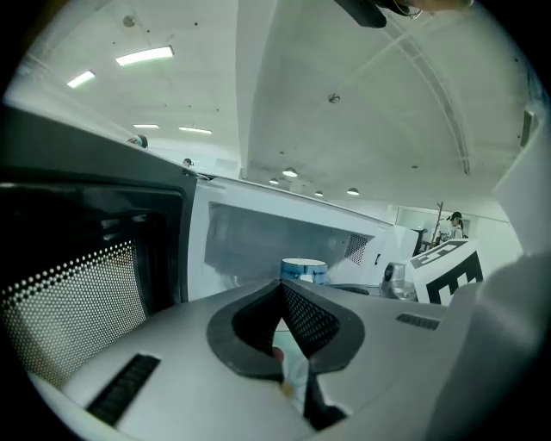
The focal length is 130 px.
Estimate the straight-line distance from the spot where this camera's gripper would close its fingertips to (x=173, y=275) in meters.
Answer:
0.117

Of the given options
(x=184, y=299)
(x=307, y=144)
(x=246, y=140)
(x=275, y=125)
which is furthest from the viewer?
(x=307, y=144)

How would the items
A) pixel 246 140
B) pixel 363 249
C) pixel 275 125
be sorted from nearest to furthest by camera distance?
pixel 363 249 < pixel 246 140 < pixel 275 125

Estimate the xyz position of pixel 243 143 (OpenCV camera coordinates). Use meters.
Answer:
(-0.699, -1.568, 2.455)

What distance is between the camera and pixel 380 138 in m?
2.418

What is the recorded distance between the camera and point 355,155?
11.140 feet

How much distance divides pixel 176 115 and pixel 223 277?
4.999 m

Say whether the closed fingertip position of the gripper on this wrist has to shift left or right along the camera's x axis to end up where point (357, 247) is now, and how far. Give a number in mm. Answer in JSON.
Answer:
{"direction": "right", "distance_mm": 160}

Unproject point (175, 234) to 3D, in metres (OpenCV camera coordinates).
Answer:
(-0.097, 0.016, 0.106)

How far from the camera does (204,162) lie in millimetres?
4044

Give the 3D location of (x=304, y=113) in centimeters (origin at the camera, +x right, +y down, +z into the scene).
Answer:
(60.1, -229.4, 235.2)

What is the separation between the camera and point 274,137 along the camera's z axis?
3.412 meters

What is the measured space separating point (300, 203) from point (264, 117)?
11.416 ft

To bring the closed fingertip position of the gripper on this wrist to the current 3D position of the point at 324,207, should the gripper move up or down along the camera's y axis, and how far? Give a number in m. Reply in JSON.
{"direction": "up", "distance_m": 0.069}

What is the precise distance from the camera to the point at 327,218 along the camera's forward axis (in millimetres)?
177

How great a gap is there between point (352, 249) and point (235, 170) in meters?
4.908

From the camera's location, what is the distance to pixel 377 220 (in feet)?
0.651

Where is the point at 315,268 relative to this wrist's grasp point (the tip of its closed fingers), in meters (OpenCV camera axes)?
(0.047, 0.018, 0.064)

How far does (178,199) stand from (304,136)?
3.879 metres

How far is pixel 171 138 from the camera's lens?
3387mm

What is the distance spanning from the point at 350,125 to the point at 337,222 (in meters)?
3.460

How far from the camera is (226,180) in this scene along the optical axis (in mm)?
143

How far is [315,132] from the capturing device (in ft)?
9.537

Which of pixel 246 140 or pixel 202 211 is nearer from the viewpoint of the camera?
pixel 202 211

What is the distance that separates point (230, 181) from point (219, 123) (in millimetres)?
4542

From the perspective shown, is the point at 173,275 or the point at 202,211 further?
the point at 202,211

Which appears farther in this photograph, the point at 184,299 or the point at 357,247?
the point at 357,247
